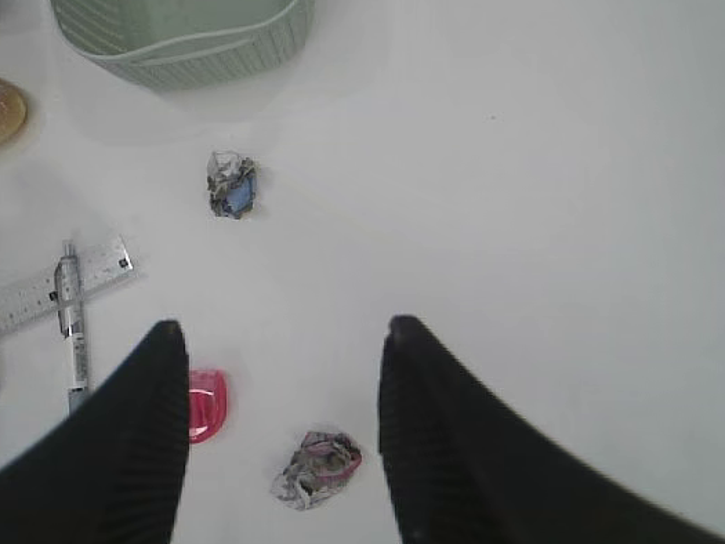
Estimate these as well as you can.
On the wrist cam picture, the pink sharpener seen at (x=206, y=403) is away from where the fingers aim, vertically, by 20.5 centimetres down.
The gripper's remaining advance to be level with the paper wad seen at (x=315, y=467) is 18.2 centimetres.
Projected onto the approach axis, the distance from the fingertips to the pink sharpener seen at (x=206, y=403) comes to 21.6 centimetres.
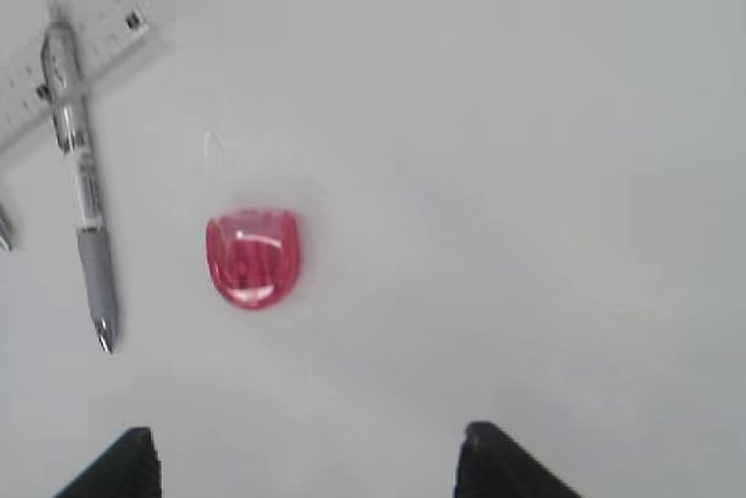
The gripper's remaining advance to be level with the red pencil sharpener seen at (x=254, y=255) is 15.8 centimetres.
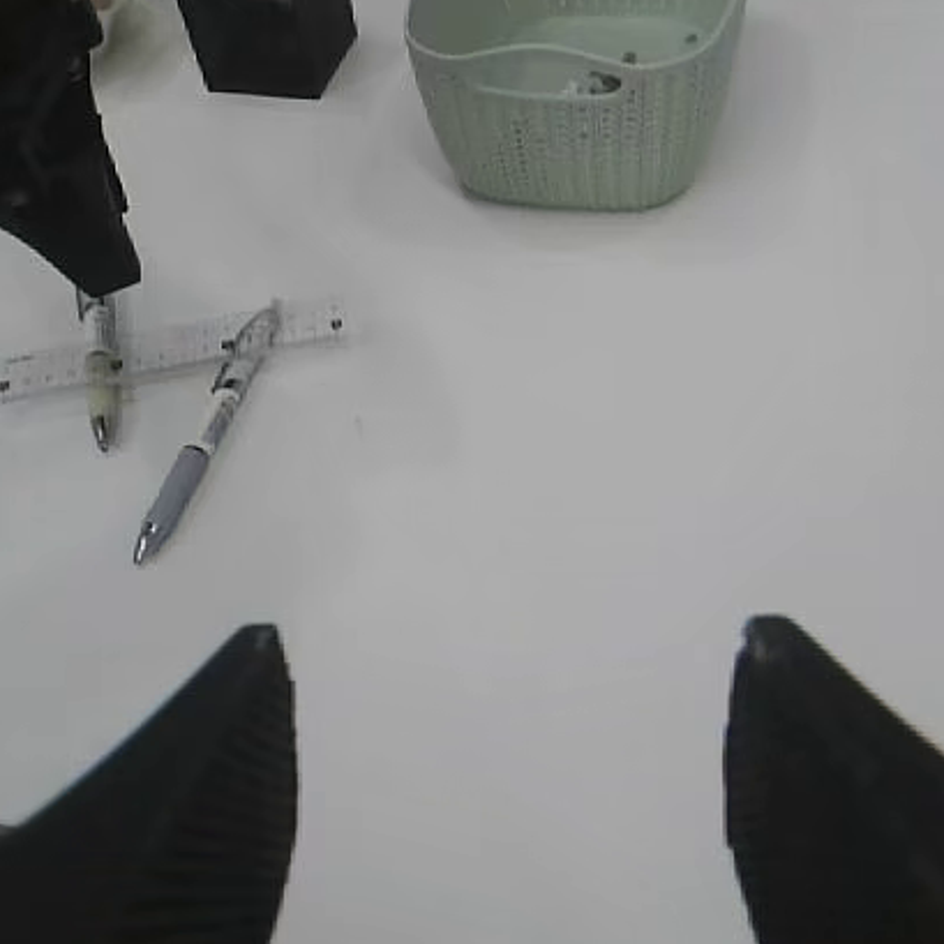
The gripper's remaining advance to be level with the basket seen at (x=580, y=68) is 43.9 centimetres.
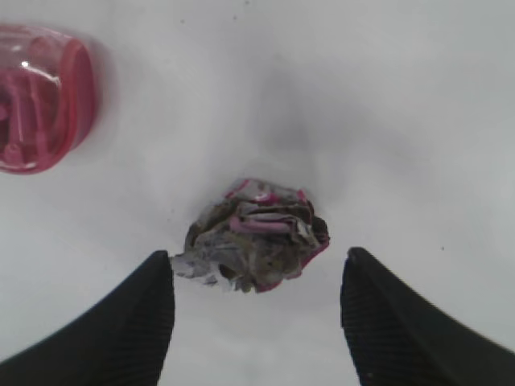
The gripper's remaining advance to be level with the paper wad seen at (x=252, y=234) is 0.5 centimetres.
